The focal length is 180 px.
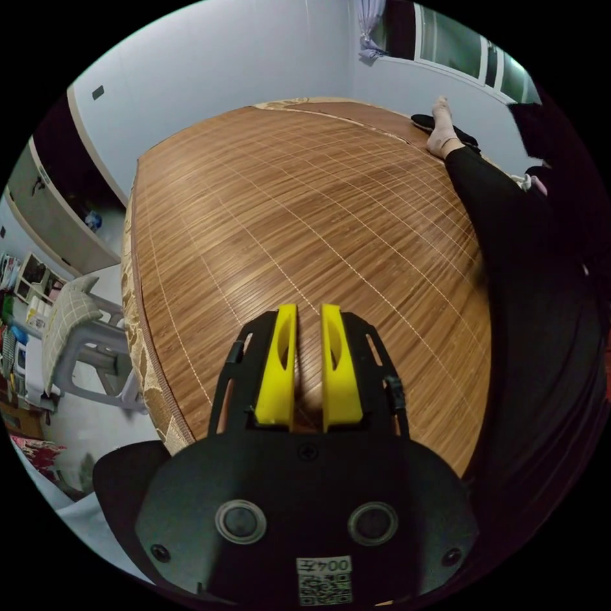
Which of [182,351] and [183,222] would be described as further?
[183,222]

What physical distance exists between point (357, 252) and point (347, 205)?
113mm

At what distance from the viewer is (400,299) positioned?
22.4 cm

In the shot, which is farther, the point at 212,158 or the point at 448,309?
the point at 212,158

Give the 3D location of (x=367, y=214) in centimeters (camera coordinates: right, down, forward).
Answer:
(11.0, -16.1, 28.9)

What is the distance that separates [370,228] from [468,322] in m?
0.215

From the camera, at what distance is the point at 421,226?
28.0cm

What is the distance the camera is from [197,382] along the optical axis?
18.3 centimetres

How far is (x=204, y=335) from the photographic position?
20.7 centimetres

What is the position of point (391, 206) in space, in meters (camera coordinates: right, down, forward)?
(0.165, -0.191, 0.300)

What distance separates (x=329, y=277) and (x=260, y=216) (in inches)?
6.60

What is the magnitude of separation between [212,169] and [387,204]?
458 millimetres

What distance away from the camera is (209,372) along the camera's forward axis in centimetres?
18.9

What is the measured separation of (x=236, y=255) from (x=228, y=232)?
0.060 metres

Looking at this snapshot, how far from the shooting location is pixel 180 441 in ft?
0.506

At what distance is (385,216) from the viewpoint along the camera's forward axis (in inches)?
11.34

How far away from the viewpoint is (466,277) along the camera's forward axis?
0.236 m

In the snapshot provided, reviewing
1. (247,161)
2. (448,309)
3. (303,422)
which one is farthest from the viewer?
(247,161)

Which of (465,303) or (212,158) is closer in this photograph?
(465,303)

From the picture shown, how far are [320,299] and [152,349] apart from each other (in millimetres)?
241

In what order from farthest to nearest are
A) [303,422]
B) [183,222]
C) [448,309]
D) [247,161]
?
[247,161]
[183,222]
[448,309]
[303,422]

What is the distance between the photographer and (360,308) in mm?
220

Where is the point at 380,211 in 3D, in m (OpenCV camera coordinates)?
(0.137, -0.171, 0.293)
